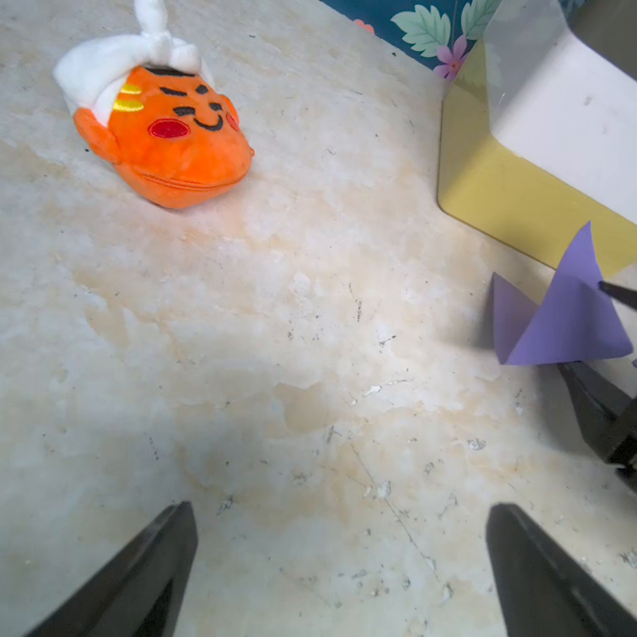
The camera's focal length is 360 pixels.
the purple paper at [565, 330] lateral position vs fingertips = 153 mm right.
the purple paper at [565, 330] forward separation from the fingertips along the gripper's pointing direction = 161 mm.
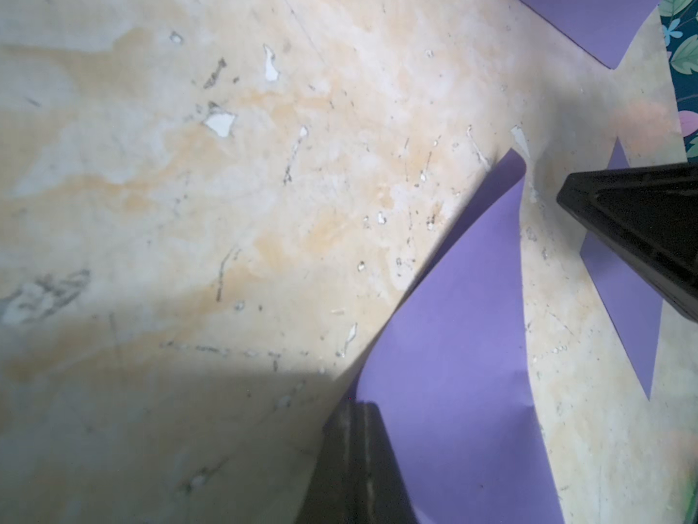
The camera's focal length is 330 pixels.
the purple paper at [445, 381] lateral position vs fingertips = 30 mm right.
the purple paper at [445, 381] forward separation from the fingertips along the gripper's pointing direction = 19 mm.
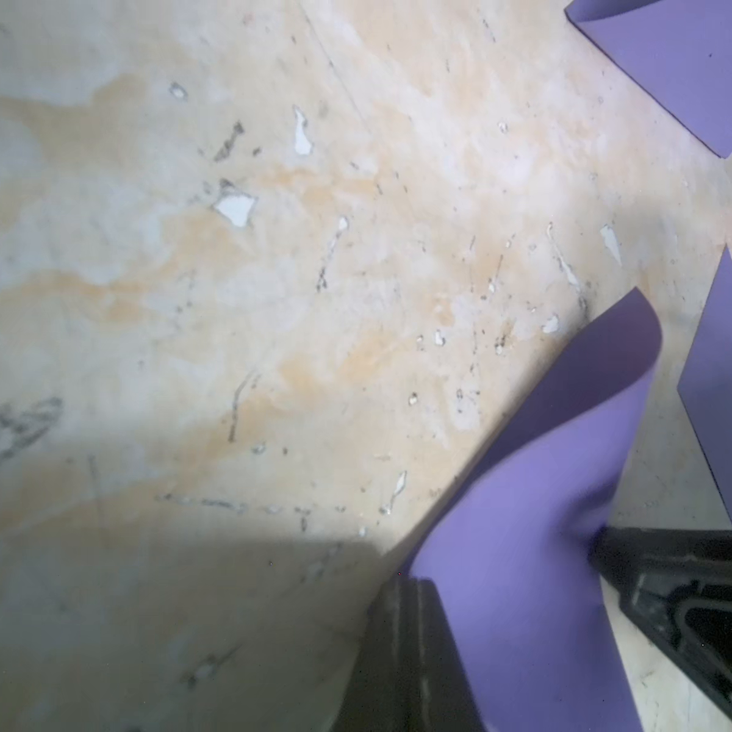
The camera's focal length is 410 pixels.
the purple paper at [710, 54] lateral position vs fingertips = 168 mm right.
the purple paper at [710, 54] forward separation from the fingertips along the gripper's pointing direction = 219 mm.
